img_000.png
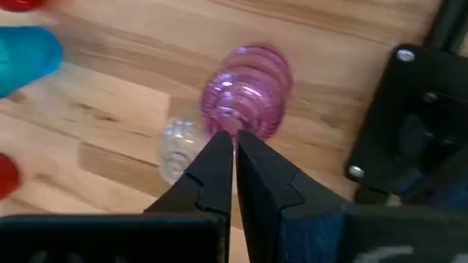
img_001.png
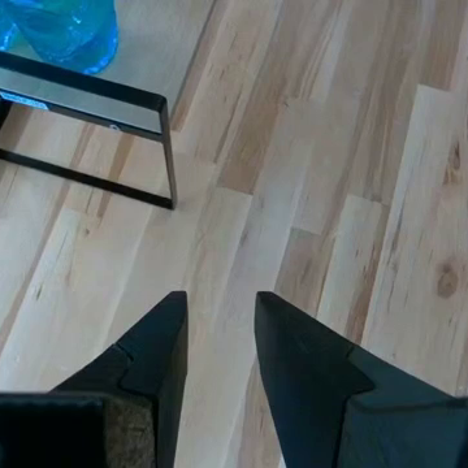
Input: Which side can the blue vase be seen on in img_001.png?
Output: left
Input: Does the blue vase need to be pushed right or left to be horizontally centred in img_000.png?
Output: right
